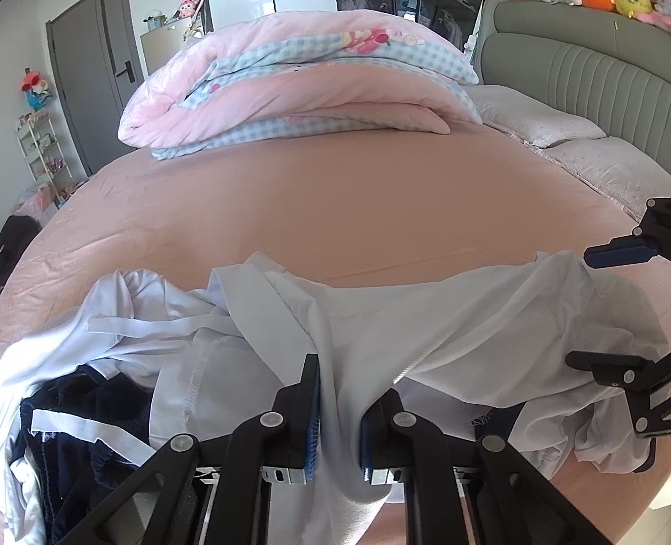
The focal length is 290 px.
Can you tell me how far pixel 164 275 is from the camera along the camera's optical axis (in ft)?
1.13

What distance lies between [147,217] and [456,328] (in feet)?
1.84

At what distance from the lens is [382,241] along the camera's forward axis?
0.35 metres

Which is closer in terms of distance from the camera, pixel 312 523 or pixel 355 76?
pixel 312 523

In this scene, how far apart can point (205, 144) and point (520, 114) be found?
94.4cm

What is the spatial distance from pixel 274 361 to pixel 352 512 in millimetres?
87

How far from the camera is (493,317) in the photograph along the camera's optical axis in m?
0.14

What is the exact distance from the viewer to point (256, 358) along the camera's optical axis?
0.17 m

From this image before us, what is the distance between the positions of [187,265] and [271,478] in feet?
1.12

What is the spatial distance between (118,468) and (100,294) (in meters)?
0.16

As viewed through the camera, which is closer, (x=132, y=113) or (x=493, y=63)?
(x=132, y=113)

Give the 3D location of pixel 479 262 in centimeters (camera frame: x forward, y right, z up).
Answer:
(30.6, 16.4, 1.2)

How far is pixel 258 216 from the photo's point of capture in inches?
16.46

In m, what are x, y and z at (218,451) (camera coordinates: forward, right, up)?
(0.069, -0.034, -0.052)

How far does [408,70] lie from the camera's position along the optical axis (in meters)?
0.56

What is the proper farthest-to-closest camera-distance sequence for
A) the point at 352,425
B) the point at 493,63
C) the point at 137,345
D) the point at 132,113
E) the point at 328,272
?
the point at 493,63
the point at 132,113
the point at 328,272
the point at 137,345
the point at 352,425

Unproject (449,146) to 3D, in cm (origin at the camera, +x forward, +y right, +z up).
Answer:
(58.4, 25.6, 28.6)

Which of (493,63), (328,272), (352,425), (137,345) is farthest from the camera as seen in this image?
(493,63)

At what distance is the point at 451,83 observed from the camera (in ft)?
1.93

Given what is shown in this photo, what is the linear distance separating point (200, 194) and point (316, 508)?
0.54 metres

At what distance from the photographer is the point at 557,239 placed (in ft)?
1.07

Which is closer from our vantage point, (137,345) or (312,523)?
(312,523)

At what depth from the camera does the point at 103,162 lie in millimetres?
1928
